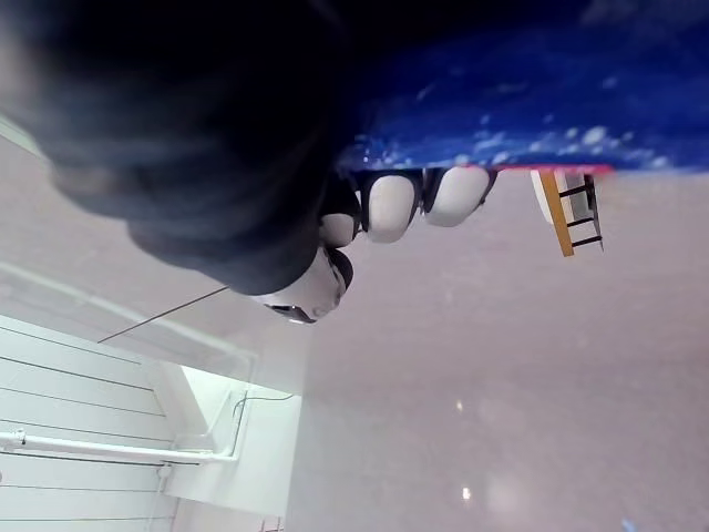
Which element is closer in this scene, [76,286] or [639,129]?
[639,129]

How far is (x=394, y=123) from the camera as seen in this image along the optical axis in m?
0.074

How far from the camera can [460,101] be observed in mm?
67

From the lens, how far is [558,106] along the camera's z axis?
0.062m

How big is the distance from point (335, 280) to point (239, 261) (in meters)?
0.047

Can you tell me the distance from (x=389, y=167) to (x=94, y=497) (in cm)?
248.9

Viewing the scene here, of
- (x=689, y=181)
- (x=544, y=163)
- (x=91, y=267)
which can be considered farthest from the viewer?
(x=91, y=267)

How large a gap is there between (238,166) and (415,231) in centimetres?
51.0

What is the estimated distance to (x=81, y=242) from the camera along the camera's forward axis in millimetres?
600

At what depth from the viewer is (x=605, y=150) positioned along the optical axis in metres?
0.066

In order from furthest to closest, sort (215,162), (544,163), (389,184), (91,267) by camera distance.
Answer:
(91,267) > (389,184) > (544,163) > (215,162)

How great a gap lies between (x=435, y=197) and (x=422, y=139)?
3.0cm

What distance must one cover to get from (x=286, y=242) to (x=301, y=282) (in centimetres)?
2.3

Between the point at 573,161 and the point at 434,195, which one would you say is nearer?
the point at 573,161

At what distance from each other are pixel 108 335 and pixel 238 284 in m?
1.127

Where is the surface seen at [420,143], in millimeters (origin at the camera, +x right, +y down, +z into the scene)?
(18, -32, 79)

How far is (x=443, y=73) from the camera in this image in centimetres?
6.3

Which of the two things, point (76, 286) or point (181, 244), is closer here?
point (181, 244)

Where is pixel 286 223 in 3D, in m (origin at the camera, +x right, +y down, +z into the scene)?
(-0.013, -0.012, 0.075)

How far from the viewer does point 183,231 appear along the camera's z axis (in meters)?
0.065

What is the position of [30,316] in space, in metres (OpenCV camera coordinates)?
(-0.852, 0.107, 0.900)

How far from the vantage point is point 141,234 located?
70 millimetres

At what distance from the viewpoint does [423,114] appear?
7.1cm
